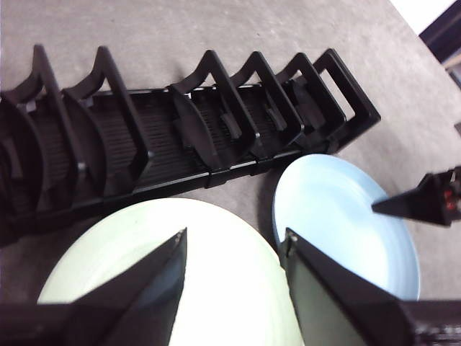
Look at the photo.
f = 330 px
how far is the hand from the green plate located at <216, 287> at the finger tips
17.8 centimetres
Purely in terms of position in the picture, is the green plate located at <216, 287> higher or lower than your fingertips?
lower
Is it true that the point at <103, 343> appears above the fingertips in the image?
no
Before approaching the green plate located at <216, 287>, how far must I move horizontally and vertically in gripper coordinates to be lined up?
1.8 centimetres left; 12.3 centimetres down
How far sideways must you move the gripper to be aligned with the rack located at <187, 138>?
5.0 centimetres left
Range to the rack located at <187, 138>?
33.4 centimetres
